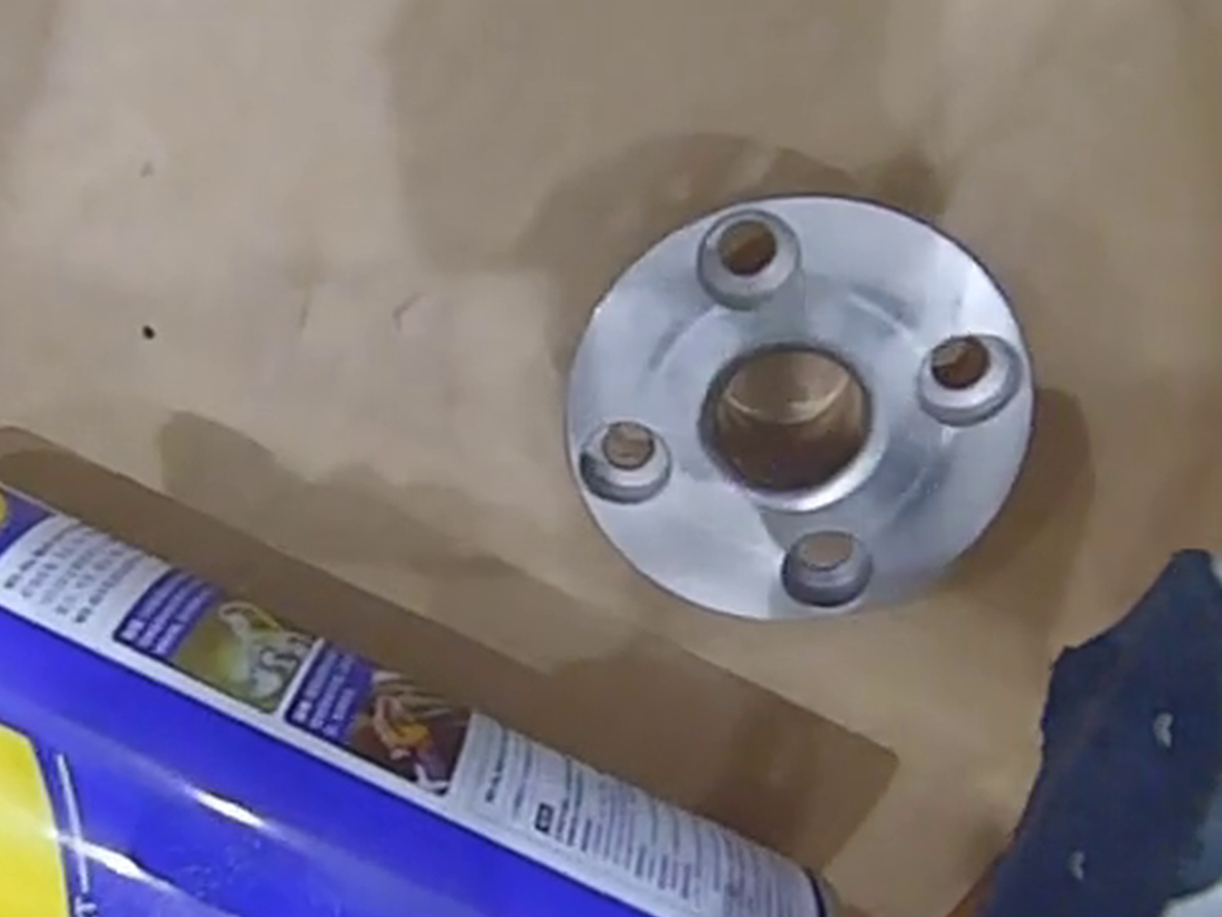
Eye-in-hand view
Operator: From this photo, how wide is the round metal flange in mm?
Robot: 56 mm
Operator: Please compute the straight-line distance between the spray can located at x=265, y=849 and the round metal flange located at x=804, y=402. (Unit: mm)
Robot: 88 mm
